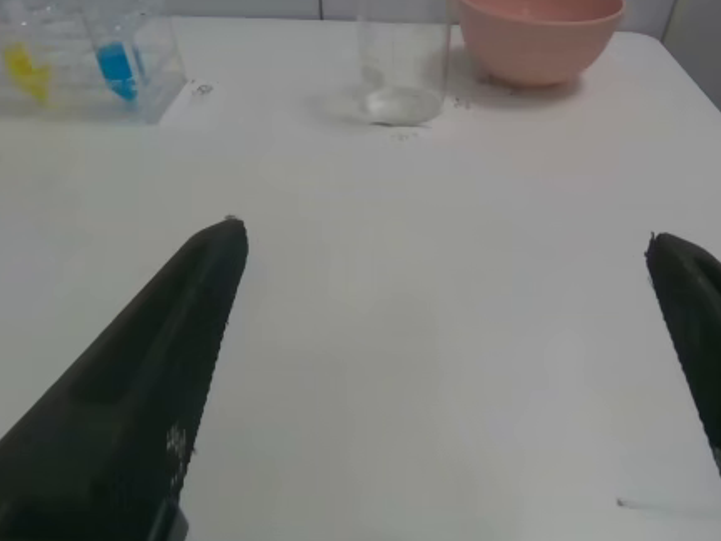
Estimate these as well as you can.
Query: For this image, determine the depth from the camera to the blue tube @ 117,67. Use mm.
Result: Approx. 436 mm.
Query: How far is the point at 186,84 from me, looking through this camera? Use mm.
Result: Approx. 514 mm.
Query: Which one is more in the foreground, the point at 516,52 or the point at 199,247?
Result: The point at 199,247.
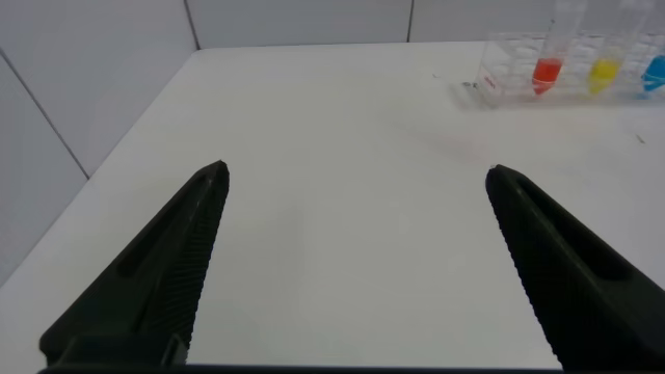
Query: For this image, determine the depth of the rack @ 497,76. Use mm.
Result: Approx. 455 mm.
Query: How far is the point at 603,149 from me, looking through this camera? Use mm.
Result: Approx. 359 mm.
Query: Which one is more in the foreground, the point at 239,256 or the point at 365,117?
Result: The point at 239,256.
